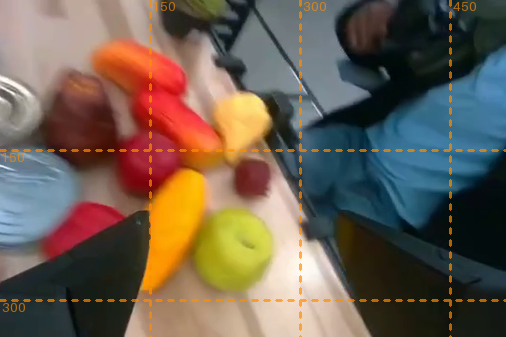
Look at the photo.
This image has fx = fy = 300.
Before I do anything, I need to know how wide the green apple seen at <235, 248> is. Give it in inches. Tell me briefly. Close to 2.6 inches.
